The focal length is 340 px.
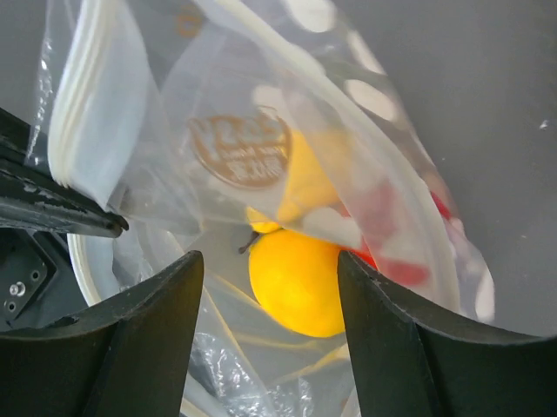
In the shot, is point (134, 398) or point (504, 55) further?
point (504, 55)

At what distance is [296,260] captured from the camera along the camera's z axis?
21.9cm

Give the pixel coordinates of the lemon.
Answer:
(300, 292)

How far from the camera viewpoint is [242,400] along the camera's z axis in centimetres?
27.5

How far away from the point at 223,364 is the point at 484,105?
28.6 cm

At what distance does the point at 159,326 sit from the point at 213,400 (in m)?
0.229

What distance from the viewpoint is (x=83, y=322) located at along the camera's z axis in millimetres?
73

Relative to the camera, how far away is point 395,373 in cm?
7.9

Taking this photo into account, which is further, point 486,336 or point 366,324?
point 366,324

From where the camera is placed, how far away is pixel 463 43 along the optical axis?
10.13 inches

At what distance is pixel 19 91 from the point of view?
0.366m

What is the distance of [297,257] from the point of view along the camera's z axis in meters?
0.219

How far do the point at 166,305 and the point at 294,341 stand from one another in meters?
0.191

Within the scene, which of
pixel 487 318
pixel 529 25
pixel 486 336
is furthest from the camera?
pixel 529 25

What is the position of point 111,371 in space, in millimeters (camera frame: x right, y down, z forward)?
(-32, 31, 65)

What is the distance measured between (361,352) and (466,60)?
9.71 inches

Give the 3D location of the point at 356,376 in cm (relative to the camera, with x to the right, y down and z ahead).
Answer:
(2.6, 5.6, 11.5)

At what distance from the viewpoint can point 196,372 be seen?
283 millimetres
